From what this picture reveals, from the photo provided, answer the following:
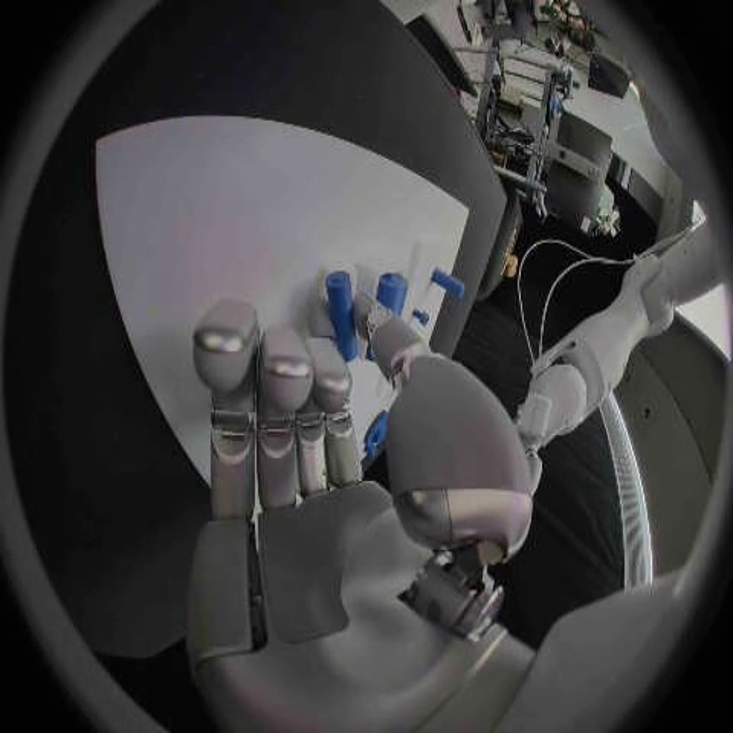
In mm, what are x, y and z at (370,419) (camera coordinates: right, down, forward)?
(16, 68, 318)

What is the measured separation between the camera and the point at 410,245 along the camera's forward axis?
18.3 centimetres

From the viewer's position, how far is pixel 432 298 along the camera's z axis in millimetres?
291

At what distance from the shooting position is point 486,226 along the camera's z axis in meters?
0.381

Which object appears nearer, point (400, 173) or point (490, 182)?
point (400, 173)

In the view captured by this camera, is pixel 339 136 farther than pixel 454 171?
No

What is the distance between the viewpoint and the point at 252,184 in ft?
0.237

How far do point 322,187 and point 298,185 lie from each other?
0.052 feet

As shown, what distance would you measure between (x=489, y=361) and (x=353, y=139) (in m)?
1.942

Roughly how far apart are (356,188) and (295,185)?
4.4 cm

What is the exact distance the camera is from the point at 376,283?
0.173 metres

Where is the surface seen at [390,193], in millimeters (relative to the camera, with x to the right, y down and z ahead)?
(23, -105, 134)

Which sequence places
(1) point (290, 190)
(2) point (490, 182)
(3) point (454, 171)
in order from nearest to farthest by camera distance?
(1) point (290, 190)
(3) point (454, 171)
(2) point (490, 182)

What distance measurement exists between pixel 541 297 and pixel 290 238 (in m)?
3.281

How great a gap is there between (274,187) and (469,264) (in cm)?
43.6

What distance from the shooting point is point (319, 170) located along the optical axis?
9.2 cm

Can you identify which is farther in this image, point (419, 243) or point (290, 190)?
point (419, 243)

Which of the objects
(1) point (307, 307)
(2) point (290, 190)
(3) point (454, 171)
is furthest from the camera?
(3) point (454, 171)

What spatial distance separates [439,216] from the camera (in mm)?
200

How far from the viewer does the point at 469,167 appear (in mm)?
204

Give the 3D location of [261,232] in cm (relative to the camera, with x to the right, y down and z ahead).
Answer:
(-4.9, -5.3, 8.7)

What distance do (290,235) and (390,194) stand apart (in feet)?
0.280

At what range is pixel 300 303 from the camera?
0.125 meters
